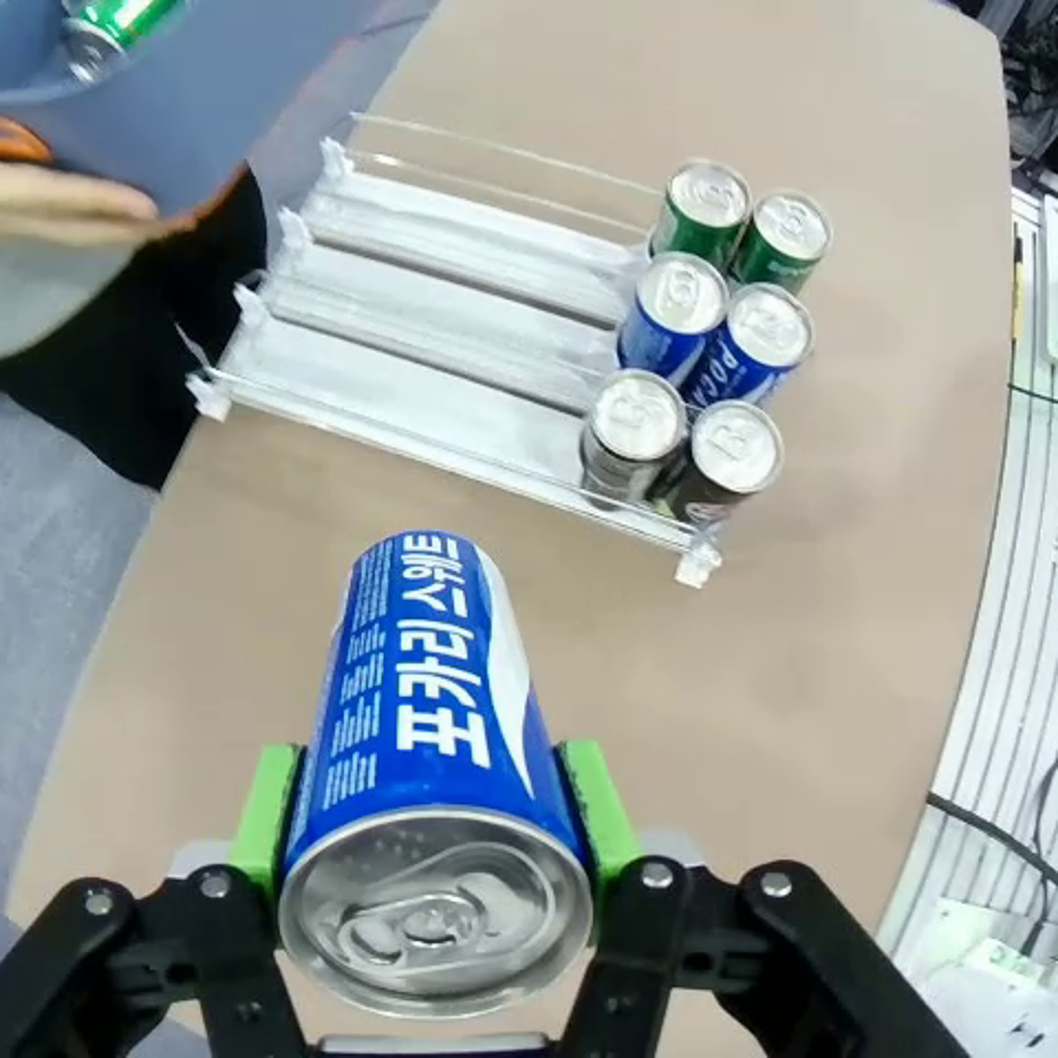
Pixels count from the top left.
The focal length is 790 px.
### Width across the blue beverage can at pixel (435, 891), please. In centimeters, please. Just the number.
4.2

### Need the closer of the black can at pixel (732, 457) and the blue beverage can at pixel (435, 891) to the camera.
blue beverage can

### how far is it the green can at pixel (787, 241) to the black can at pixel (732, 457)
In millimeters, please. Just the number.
140

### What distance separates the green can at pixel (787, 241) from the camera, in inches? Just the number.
16.4

